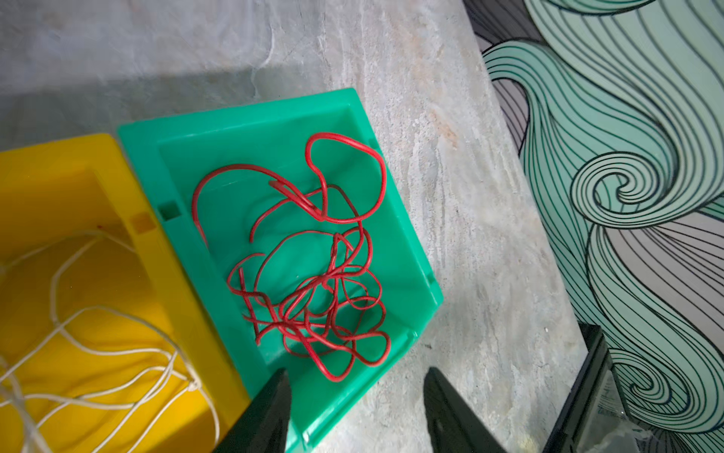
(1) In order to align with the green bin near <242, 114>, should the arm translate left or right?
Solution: left
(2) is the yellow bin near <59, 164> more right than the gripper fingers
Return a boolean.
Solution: false
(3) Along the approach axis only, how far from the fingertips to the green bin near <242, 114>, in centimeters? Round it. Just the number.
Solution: 7
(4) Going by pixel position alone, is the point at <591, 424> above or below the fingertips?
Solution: below
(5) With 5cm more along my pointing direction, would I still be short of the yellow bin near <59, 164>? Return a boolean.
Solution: false
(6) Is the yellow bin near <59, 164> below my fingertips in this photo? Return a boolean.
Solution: false
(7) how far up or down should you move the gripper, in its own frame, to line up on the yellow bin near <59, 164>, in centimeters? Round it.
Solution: up by 7
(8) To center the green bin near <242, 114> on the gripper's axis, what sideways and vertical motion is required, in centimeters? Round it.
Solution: left by 5, up by 8
